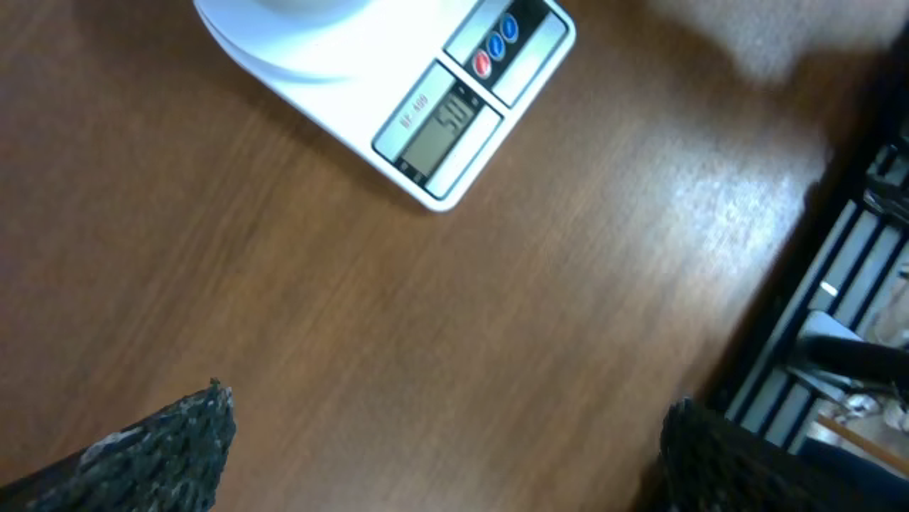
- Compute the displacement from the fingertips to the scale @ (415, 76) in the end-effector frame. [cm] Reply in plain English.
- Roughly 2.4 centimeters to the left, 4.8 centimeters up and 22.5 centimeters forward.
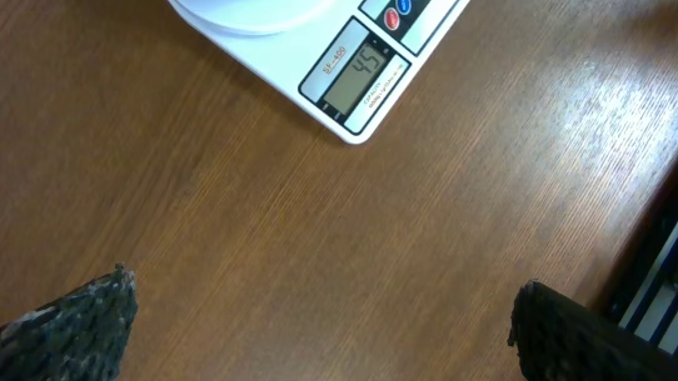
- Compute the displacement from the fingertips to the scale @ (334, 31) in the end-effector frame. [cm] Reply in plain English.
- Roughly 0.3 centimeters to the right, 2.5 centimeters up and 22.6 centimeters forward.
